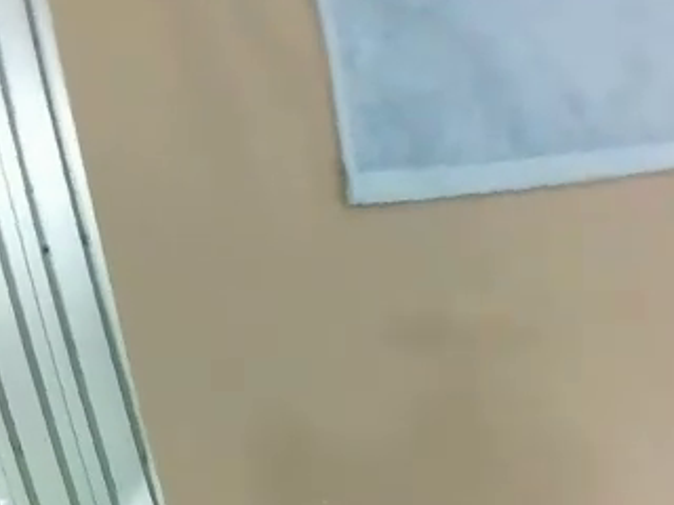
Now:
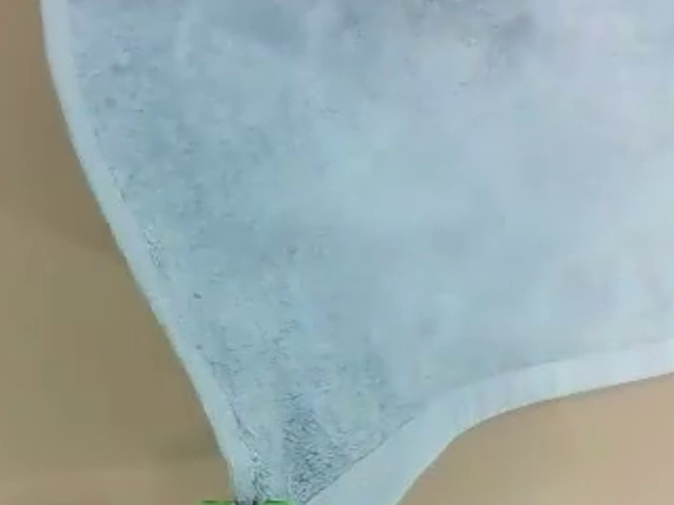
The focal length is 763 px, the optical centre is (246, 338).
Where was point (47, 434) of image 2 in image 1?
[252, 244]
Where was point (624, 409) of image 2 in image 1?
[647, 183]
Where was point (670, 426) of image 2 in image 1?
out of view
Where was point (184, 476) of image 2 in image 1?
[350, 262]
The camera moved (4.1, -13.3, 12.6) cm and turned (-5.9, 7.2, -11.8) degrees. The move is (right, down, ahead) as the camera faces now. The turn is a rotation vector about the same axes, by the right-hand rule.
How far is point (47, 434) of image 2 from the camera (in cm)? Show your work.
In image 1: (252, 244)
Lens distortion: small
With the camera's turn undone = (252, 244) rotated by (5.9, -7.2, 11.8) degrees = (183, 156)
Parallax in y = 156 - 434 = -278 px
Pixels from centre = 156 - 338 = -182 px
Depth = (focal length * move down - pixels from centre * move ahead) / parallax = (763 * (-13.3) - (-182) * 12.6) / (-278) = (-10147.9 - (-2293.2)) / (-278) = -7854.7 / (-278) = 28.3 cm
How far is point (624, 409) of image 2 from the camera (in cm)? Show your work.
In image 1: (647, 183)
Lens distortion: too large to triangulate
Depth ≈ 34.0 cm
